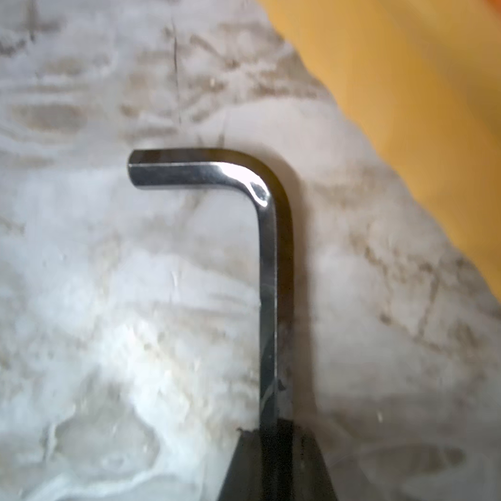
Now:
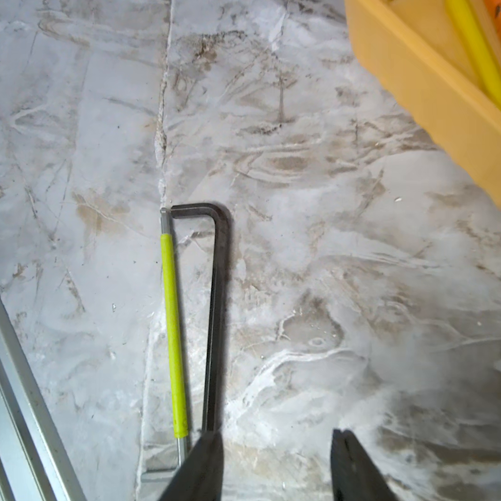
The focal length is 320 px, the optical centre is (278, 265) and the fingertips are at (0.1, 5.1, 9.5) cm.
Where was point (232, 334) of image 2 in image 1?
out of view
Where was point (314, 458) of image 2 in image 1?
out of view
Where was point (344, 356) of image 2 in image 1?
[162, 484]
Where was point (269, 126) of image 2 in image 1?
[10, 38]
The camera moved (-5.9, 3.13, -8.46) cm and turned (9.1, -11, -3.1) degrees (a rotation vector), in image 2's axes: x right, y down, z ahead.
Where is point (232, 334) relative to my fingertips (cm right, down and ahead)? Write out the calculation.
Same point in image 1: out of view, so can't triangulate
Depth ≈ 20.0 cm
Right of the camera ≈ -2.9 cm
Down from the camera ≈ 4.1 cm
Offset = (right, down, depth) − fingertips = (-2.9, 4.1, 20.0) − (0.1, 5.1, 9.5) = (-3.0, -1.0, 10.5) cm
Would closing now pinch that exact spot? no
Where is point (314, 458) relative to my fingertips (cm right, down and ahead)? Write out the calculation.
Same point in image 1: out of view, so can't triangulate
Depth ≈ 17.5 cm
Right of the camera ≈ 2.0 cm
Down from the camera ≈ 9.9 cm
Offset = (right, down, depth) − fingertips = (2.0, 9.9, 17.5) − (0.1, 5.1, 9.5) = (1.9, 4.8, 8.0) cm
Would closing now pinch that exact spot? no
